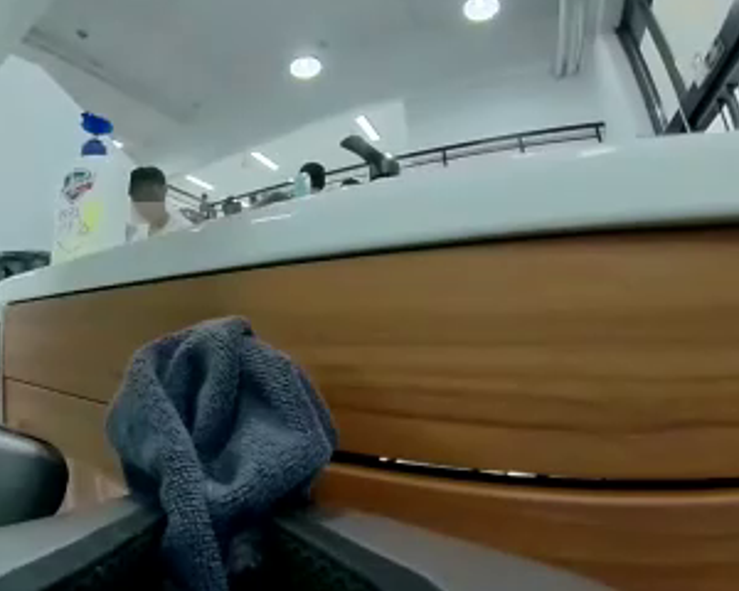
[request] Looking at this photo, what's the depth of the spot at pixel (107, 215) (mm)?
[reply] roughly 310 mm
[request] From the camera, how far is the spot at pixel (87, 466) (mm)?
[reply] roughly 177 mm
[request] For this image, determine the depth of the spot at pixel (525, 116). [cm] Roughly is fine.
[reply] roughly 599 cm
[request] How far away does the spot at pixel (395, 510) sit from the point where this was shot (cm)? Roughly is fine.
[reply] roughly 12 cm
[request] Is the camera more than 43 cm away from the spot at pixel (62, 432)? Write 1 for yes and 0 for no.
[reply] 0
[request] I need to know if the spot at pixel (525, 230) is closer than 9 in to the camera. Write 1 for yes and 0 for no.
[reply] 1
